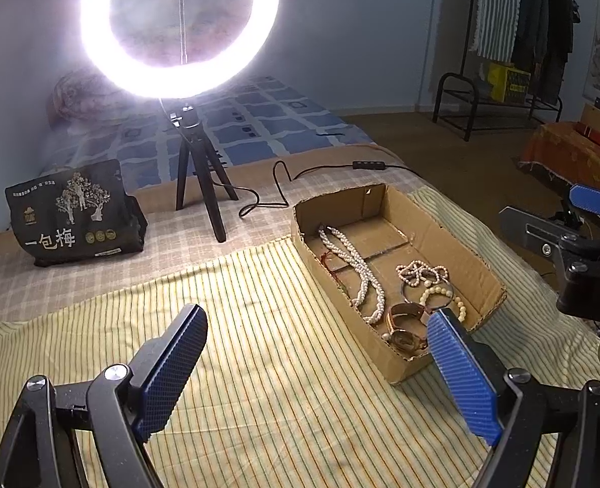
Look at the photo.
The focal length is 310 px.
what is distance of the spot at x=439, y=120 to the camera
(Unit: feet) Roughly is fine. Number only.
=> 6
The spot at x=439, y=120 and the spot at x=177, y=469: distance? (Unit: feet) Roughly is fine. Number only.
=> 8
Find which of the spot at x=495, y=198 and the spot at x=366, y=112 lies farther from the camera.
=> spot at x=366, y=112
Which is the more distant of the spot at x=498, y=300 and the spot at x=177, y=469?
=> spot at x=498, y=300
